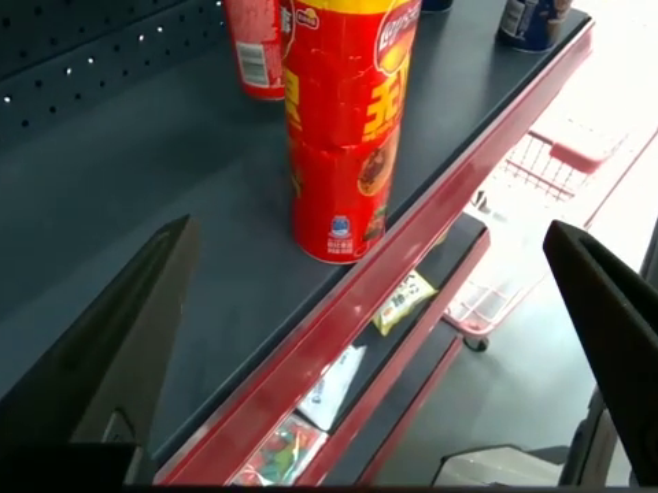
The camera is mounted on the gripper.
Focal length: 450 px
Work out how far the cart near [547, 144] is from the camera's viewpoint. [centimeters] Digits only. 74.1
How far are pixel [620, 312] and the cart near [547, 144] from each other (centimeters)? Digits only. 73.8
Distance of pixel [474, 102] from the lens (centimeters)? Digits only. 42.5
